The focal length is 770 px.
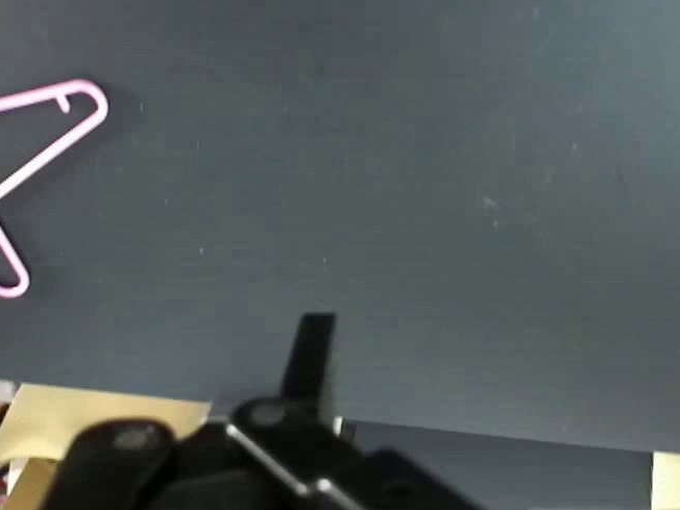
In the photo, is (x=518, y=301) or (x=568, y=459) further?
(x=568, y=459)

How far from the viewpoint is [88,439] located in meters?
0.110

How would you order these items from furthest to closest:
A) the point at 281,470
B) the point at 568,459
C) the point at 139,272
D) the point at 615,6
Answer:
the point at 568,459
the point at 139,272
the point at 615,6
the point at 281,470

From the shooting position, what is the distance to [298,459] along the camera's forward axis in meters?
0.105

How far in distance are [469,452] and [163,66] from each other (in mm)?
679

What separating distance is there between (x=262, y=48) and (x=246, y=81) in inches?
1.32

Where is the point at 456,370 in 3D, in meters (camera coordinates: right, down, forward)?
(0.124, 0.123, 0.804)

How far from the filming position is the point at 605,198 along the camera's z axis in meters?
0.673

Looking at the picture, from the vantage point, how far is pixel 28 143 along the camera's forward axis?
72.9cm

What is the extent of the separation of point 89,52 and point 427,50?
0.943 feet

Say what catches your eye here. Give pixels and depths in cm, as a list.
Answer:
- black table (513, 91): 63.3 cm

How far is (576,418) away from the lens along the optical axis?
0.816m

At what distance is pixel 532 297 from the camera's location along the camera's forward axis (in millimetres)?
741

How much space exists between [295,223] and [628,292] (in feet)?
1.074

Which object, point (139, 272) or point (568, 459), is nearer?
point (139, 272)

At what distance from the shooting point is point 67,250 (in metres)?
0.791

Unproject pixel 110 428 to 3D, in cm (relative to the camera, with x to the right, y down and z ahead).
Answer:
(-3.2, 2.4, 11.0)

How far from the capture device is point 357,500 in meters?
0.089
